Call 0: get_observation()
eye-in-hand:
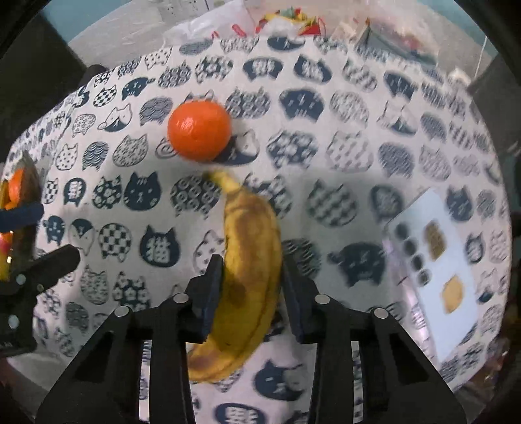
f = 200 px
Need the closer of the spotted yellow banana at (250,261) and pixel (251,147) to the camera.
Of the spotted yellow banana at (250,261) and pixel (251,147), the shallower in depth is the spotted yellow banana at (250,261).
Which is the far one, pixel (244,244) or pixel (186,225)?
Of pixel (244,244) and pixel (186,225), the one sitting further away is pixel (186,225).
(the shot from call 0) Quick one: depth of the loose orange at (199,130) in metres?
The estimated depth of the loose orange at (199,130) from the camera is 0.123 metres.
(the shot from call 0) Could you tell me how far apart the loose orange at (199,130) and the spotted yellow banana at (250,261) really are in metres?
The straight-line distance between the loose orange at (199,130) and the spotted yellow banana at (250,261) is 0.088 metres.
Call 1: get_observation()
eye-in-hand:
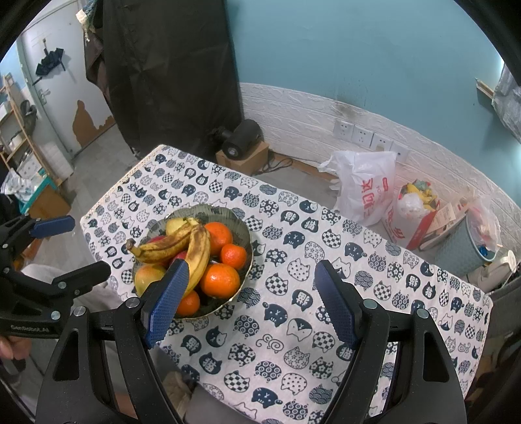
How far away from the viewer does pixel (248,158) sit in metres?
Pixel (248,158) appears at a camera distance of 0.955 metres.
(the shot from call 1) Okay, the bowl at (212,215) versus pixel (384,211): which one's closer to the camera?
Between the bowl at (212,215) and pixel (384,211), the one closer to the camera is the bowl at (212,215).
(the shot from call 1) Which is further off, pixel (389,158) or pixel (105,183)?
Of pixel (389,158) and pixel (105,183), the one sitting further away is pixel (105,183).
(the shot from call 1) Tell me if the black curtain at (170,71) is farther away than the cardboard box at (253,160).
no
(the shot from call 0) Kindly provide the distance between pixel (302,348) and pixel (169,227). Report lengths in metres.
The straight-line distance between pixel (302,348) and pixel (169,227) is 0.133 metres.
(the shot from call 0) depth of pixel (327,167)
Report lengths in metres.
Along the camera's viewing axis, pixel (327,167) is 0.145 metres out.
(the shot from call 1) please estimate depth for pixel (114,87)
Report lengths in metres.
The image puts pixel (114,87) at a depth of 0.547 metres.
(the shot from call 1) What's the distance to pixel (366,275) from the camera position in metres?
The range from the camera to pixel (366,275) is 0.319 metres.
